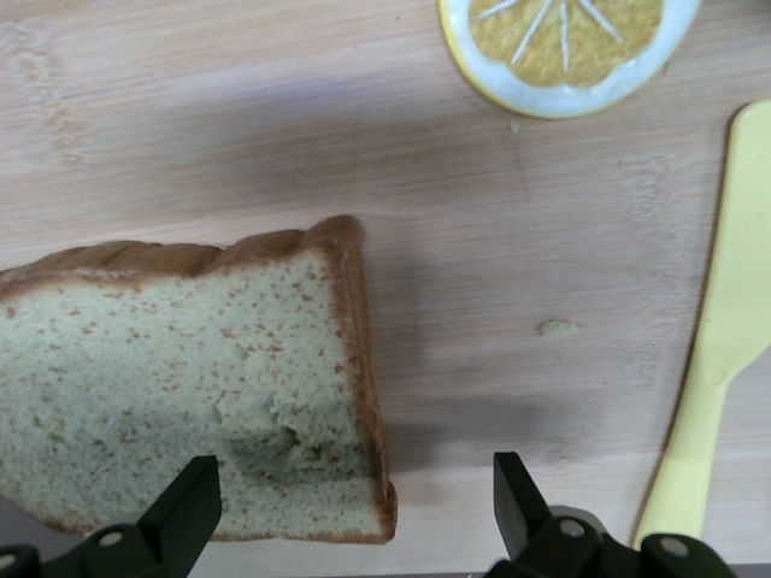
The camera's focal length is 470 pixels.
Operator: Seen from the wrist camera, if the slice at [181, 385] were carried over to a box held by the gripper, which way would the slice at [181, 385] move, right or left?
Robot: Right.
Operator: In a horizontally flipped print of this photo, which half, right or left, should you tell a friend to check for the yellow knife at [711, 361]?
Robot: Left.
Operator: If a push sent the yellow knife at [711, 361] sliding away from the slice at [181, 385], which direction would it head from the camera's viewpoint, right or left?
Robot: Right.
